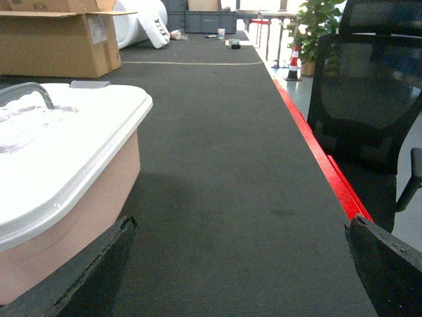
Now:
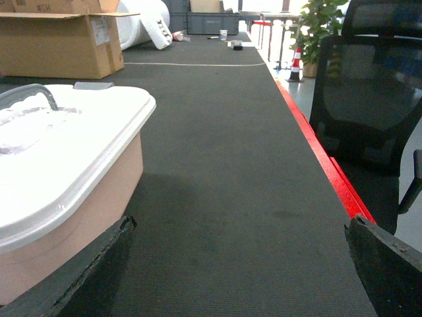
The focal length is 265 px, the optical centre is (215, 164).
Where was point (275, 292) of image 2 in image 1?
[273, 290]
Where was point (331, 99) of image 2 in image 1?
[329, 97]
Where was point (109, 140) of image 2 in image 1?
[106, 138]
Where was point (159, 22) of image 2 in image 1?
[157, 20]
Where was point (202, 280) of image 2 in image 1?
[200, 278]
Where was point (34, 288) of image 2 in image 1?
on the gripper
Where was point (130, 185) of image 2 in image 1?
[127, 184]
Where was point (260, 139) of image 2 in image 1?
[258, 137]
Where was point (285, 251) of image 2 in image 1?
[283, 249]
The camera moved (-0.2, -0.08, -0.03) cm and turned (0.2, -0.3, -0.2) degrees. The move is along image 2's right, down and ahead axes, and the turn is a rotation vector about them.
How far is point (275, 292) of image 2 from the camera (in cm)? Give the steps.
Match in image 1: (273, 290)
Lens distortion: small
With the camera's turn undone = (273, 290) rotated by (-0.2, 0.3, 0.2) degrees = (274, 291)
Parallax in x = 274 − 275 = -1 px, too small to triangulate
Depth by eye ≈ 31.0 cm
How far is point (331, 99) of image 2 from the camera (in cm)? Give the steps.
Match in image 1: (329, 97)
Lens distortion: small
With the camera's turn undone = (329, 97) rotated by (-0.2, 0.3, 0.2) degrees = (331, 98)
Parallax in y = 98 − 99 = -1 px, too small to triangulate
Depth by eye ≈ 125.4 cm
